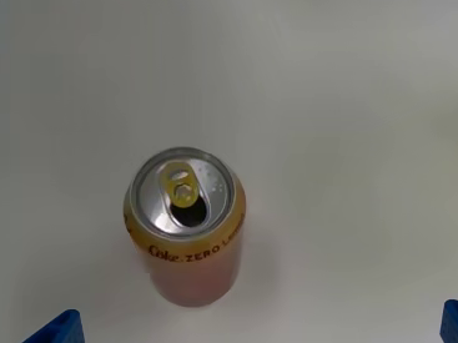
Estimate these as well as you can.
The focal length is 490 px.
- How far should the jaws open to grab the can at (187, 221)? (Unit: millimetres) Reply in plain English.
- The width of the can at (187, 221) is 61 mm.
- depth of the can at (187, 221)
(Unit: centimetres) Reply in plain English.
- The camera is separated from the can at (187, 221) by 25.3 cm.
